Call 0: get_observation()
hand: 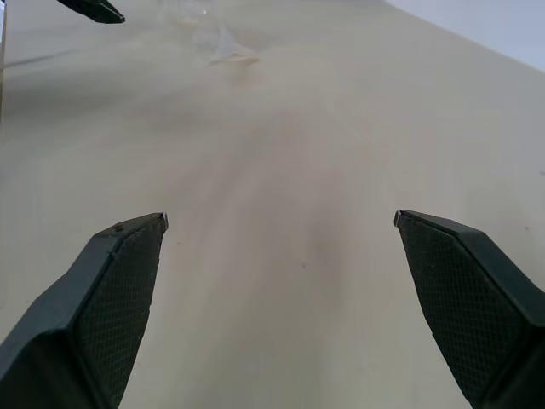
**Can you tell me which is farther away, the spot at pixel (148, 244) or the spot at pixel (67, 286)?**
The spot at pixel (148, 244) is the farther one.

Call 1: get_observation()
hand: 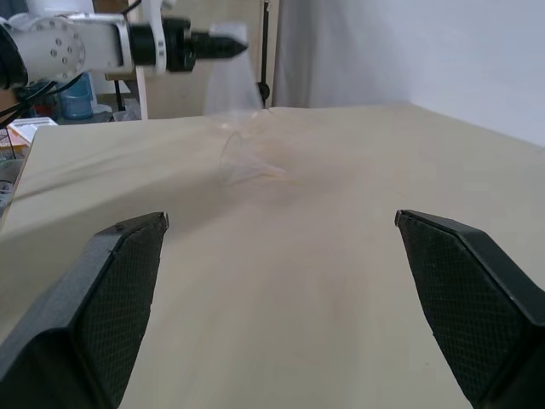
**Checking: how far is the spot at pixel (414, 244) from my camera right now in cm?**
That's 9.4 cm.

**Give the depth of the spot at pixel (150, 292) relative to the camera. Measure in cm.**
Its depth is about 8.6 cm.

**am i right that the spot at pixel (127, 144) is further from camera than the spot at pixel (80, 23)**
yep

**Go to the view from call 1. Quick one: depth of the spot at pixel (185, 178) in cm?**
That's 40.4 cm.

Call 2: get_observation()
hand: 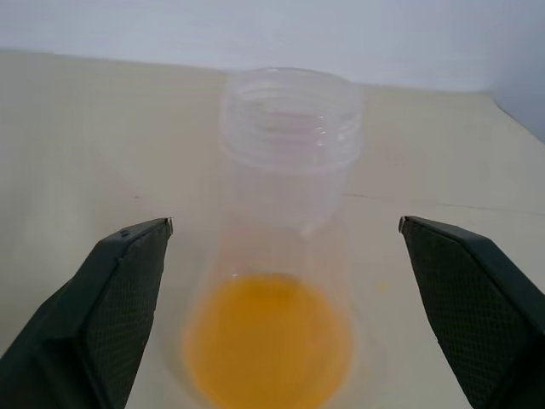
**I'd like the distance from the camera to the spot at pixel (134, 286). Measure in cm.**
It's roughly 7.2 cm from the lens.

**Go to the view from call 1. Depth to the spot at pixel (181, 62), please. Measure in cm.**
About 37.6 cm from the camera.

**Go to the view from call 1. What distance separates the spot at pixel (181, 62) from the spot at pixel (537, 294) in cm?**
roughly 39.1 cm

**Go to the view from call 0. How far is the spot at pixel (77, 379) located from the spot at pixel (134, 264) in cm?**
I'd say 2.6 cm.

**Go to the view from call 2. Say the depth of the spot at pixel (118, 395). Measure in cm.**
Around 6.6 cm.

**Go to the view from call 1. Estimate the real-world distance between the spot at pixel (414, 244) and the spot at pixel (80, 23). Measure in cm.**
About 36.8 cm.

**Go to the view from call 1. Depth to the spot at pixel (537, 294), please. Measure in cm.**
I'd say 6.0 cm.

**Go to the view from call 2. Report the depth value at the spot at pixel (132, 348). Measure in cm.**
I'd say 7.1 cm.

